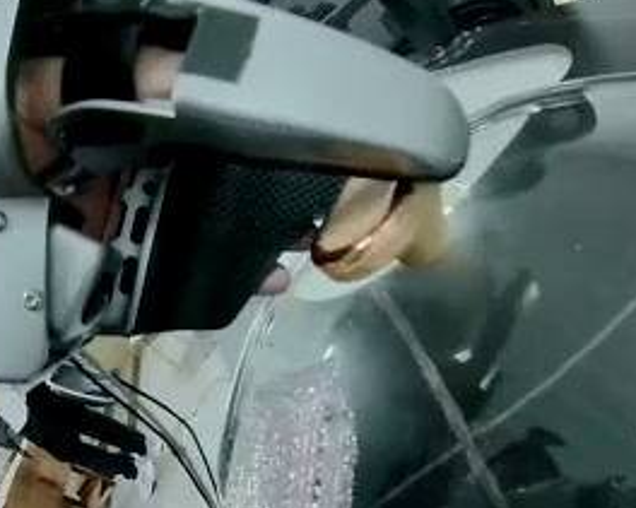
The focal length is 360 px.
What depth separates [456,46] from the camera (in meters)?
0.412

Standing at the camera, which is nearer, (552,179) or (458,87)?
(552,179)

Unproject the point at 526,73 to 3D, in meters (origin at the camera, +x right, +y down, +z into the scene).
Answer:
(0.169, -0.158, 0.282)

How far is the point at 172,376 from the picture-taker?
8.283ft

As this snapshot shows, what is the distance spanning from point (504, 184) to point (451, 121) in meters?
0.114

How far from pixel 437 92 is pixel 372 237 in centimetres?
4.5

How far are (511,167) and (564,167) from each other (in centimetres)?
3.2

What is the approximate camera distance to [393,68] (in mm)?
95

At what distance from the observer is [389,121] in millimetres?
95

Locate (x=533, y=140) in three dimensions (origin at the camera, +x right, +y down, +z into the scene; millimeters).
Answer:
(122, -70, 199)

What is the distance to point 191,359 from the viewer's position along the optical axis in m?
2.448

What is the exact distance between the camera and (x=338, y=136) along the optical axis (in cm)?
9.1

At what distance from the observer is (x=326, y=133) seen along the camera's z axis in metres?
0.090

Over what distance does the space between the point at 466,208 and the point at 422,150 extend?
0.397ft

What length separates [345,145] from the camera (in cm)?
9.4
